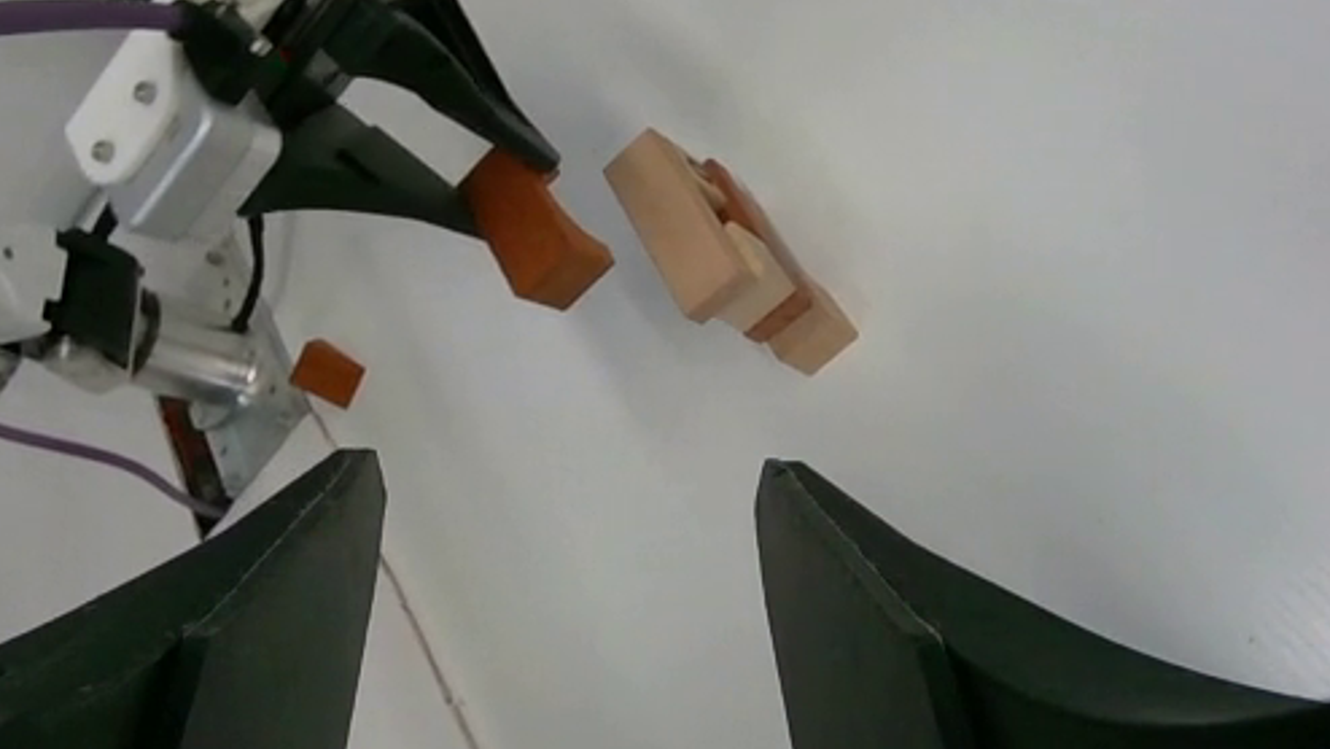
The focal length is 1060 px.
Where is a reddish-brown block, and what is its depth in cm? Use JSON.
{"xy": [329, 375], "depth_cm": 67.7}
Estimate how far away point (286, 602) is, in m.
0.103
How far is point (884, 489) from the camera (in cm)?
44.7
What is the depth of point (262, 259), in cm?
78.2
